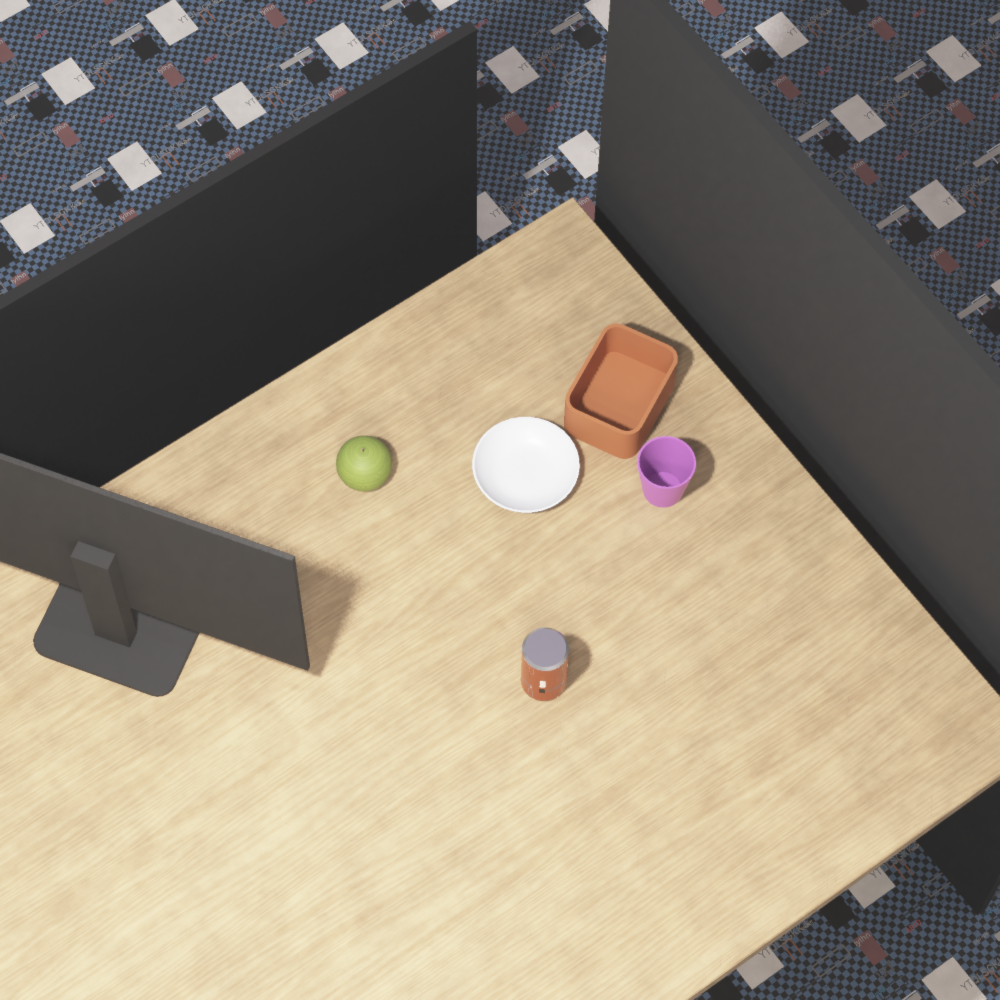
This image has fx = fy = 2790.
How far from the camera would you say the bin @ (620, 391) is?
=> 4.21 m.
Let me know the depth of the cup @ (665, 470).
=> 4.14 m.
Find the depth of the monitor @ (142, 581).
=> 3.83 m.
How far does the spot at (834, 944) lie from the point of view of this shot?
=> 4.74 m.
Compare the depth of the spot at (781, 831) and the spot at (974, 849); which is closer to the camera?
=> The spot at (781, 831).
